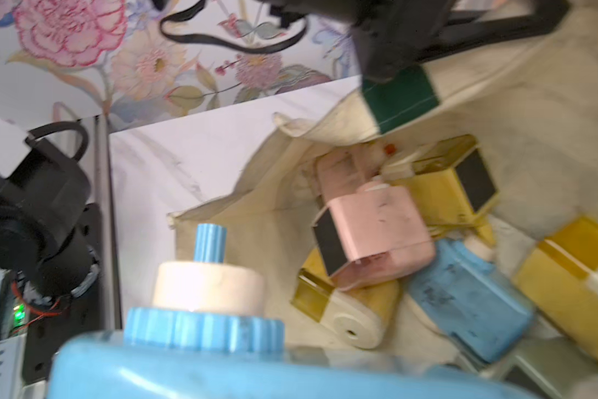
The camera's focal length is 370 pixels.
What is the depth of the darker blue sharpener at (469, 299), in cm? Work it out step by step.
Actual size: about 6.4 cm
Endpoints: (440, 330), (496, 271)
Size in pixels = sqrt((496 - 440)^2 + (330 - 271)^2) = 81 px
Distance = focal length * actual size / size in pixels = 370 * 6.4 / 81 = 29.2 cm
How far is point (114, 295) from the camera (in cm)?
39.5
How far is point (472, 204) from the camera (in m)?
0.30
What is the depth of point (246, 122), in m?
0.61
